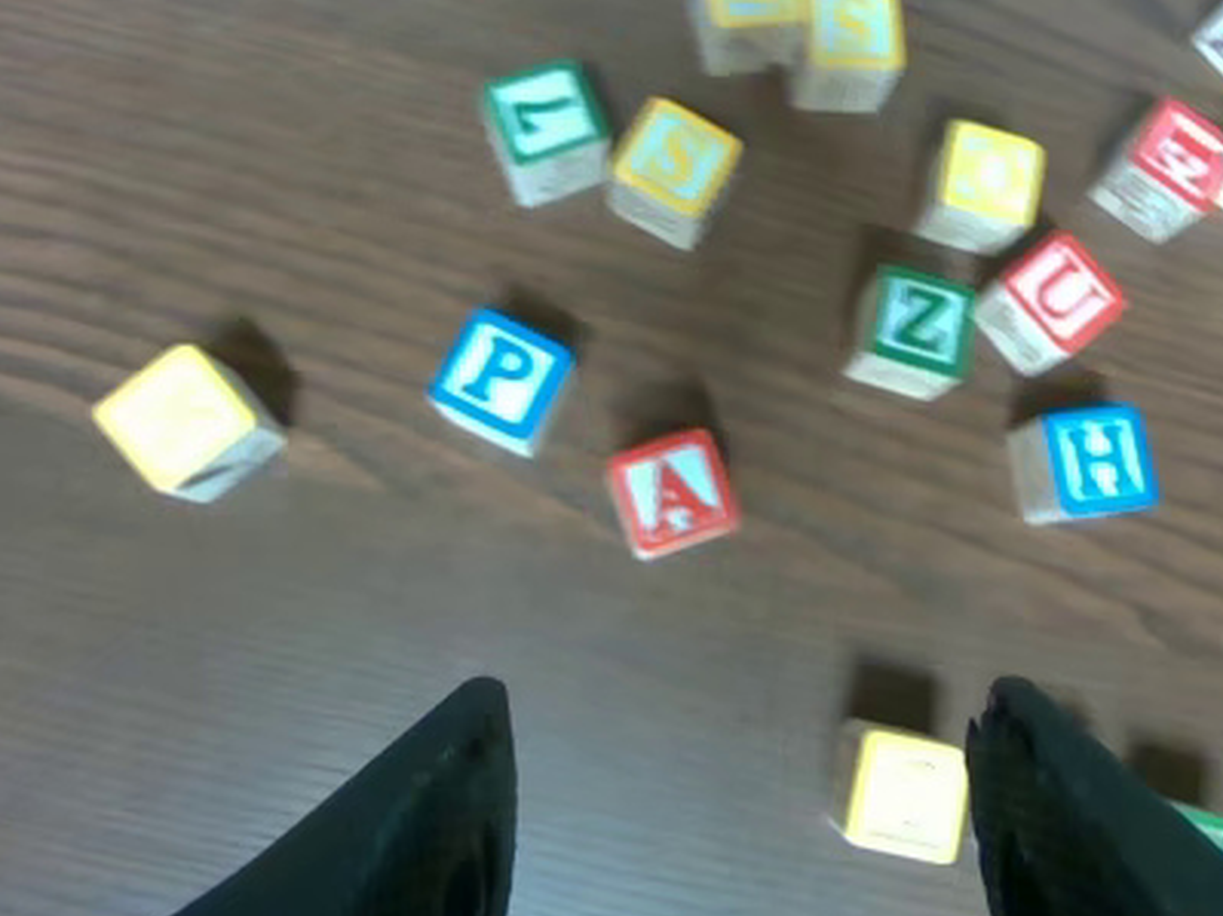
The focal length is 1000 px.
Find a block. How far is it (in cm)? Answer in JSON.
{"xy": [182, 418], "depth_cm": 26.7}
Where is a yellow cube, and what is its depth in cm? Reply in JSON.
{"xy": [902, 770], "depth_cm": 27.0}
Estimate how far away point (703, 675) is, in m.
0.298
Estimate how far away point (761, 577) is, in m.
0.307
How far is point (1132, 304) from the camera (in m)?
0.344
